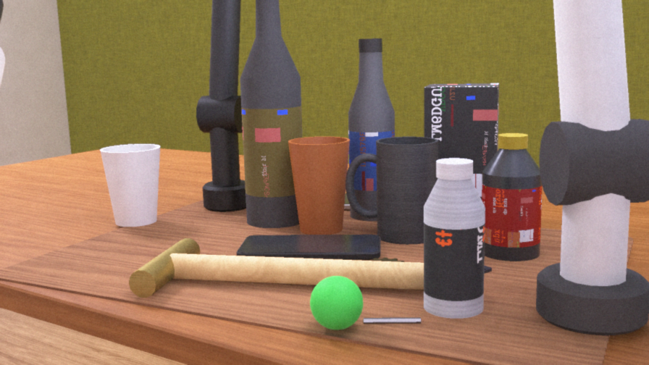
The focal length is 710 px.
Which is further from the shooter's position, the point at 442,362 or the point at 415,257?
the point at 415,257

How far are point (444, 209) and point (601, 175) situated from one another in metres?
0.122

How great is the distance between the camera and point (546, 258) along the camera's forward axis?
74.1 cm

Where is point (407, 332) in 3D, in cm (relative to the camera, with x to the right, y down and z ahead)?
(6.6, 11.9, 56.4)

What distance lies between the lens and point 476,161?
0.878 metres

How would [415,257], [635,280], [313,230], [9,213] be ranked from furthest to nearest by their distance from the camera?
[9,213] → [313,230] → [415,257] → [635,280]

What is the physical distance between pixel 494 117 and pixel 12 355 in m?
1.920

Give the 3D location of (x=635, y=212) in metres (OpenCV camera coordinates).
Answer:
(0.410, 0.040, 0.936)

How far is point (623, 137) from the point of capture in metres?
0.534

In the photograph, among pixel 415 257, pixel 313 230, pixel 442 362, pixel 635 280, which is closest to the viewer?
pixel 442 362

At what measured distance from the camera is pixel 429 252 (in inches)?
23.27

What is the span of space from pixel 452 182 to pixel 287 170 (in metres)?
0.341

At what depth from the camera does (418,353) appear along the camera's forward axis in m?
0.528

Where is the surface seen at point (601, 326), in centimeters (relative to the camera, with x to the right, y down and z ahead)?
(21.1, 11.0, 54.2)

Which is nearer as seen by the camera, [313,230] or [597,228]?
[597,228]

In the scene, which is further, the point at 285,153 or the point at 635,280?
the point at 285,153

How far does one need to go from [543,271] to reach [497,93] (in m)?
0.320

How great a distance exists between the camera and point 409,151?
2.579 feet

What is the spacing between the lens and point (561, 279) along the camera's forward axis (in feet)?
1.879

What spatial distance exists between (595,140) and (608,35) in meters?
0.083

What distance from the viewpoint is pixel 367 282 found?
2.150ft

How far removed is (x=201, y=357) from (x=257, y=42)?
43.6cm

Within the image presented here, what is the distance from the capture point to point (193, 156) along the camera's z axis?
4.966 ft
